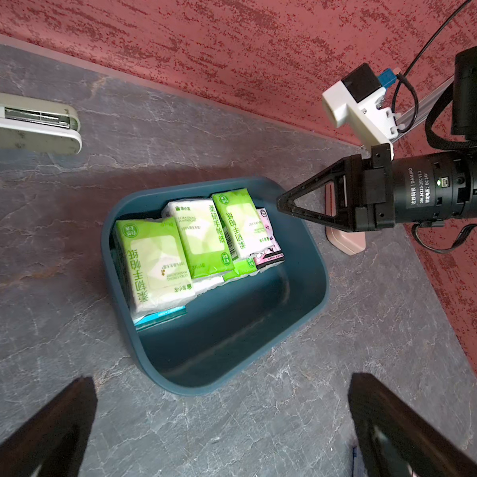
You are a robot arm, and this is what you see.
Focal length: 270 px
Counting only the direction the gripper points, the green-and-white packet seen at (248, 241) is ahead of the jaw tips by 19.4cm.
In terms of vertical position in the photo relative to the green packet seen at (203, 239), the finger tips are further down.
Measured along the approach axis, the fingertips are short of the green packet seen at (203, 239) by 16.7cm.
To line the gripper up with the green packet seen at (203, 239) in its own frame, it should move 1.9cm left and 3.1cm down.
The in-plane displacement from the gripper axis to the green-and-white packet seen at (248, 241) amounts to 2.7cm right and 4.7cm down.
